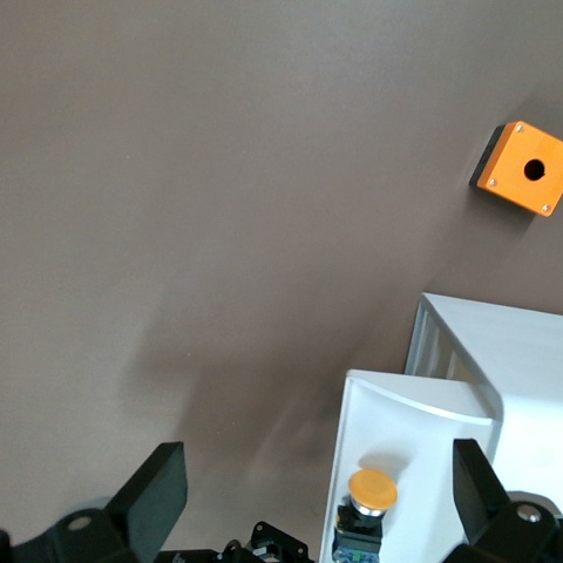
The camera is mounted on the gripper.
Depth to the button, please.
12.6in
Check whether the button measures more than 3in from side to side. Return a boolean.
false
I'd like to know the distance between the drawer located at column 365, row 409 and the button located at column 370, row 493.
2.3in
